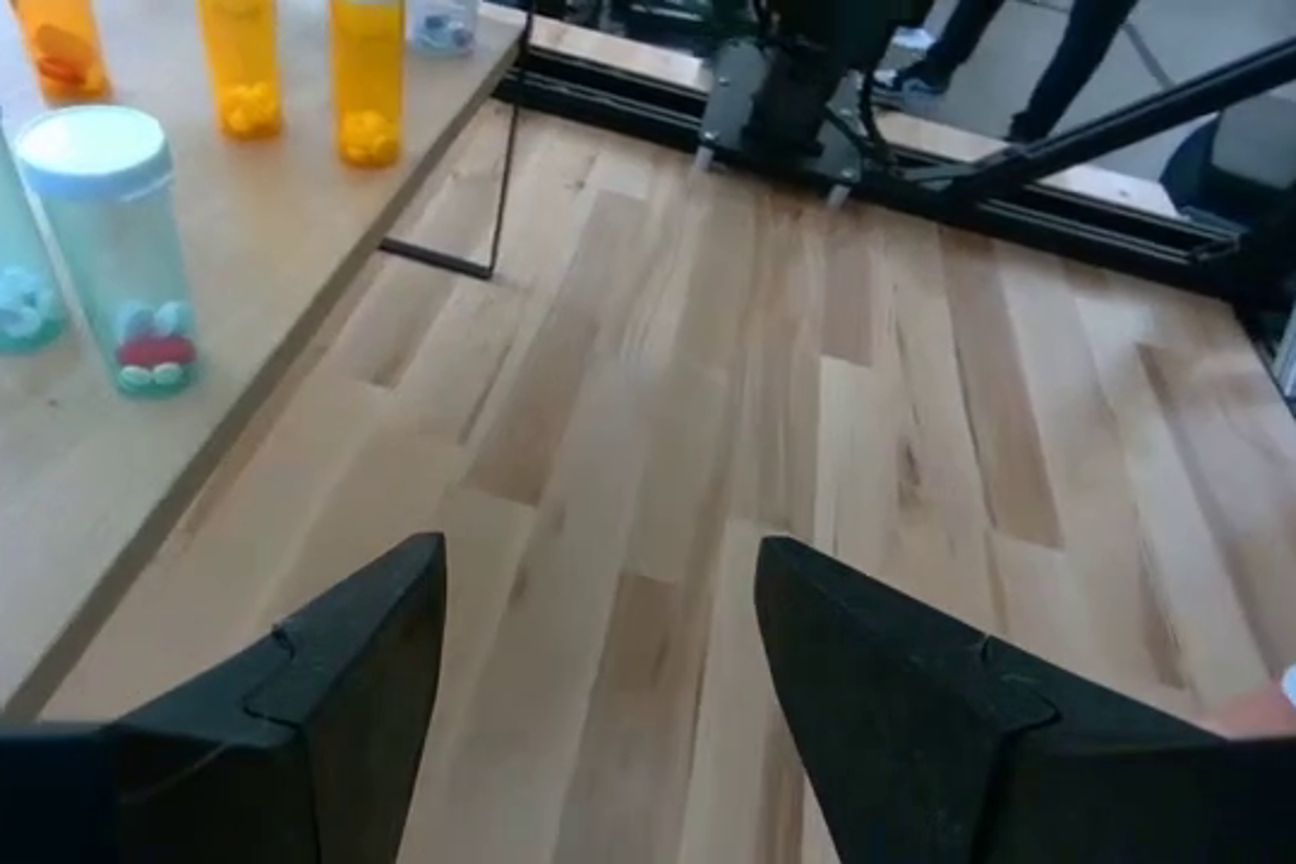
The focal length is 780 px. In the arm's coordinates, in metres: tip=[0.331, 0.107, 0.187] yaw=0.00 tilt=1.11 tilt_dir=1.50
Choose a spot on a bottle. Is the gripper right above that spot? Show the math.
Bottle: at (255, 46)
Spot straight below the gripper: below the picture
Offset right in the picture ≈ -0.102 m
Offset up in the picture ≈ 0.200 m
Picture right, in the arm's axes = (cos(yaw), sin(yaw)) = (cos(0.00), sin(0.00)) = (1.000, 0.000)
Picture up, in the arm's axes = (-sin(yaw), cos(yaw)) = (0.000, 1.000)
Move = offset right × picture right + offset up × picture up = -0.102 × (1.000, 0.000) + 0.200 × (0.000, 1.000) = (-0.102, 0.200) m
Target = tip + move = (0.331, 0.107) + (-0.102, 0.200) = (0.229, 0.307) m
Length of the move = √((-0.102)² + 0.200²) = 0.225 m
Lined up (within 0.02 m)? 0.225 ≥ 0.02, so no
